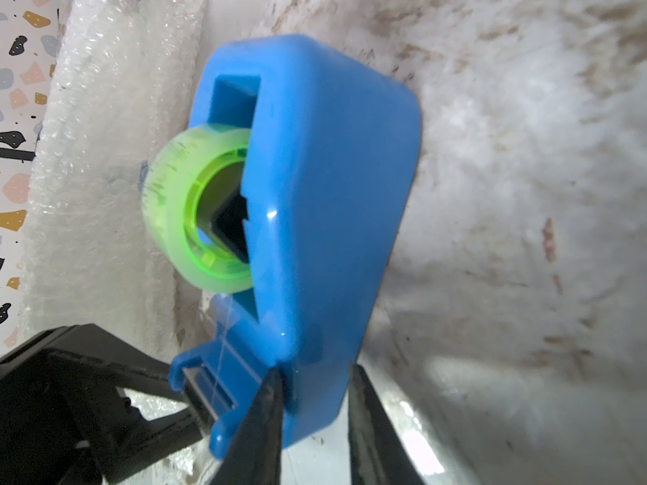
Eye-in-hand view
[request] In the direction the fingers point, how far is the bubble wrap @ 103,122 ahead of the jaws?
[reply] 12.1 centimeters
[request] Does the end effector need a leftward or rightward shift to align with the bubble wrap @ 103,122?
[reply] Left
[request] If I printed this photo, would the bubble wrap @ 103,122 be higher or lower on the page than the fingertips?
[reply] Higher
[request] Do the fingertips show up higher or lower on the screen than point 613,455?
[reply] Higher
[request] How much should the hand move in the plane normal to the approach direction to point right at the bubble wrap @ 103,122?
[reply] 12.7 centimeters left; 4.7 centimeters up
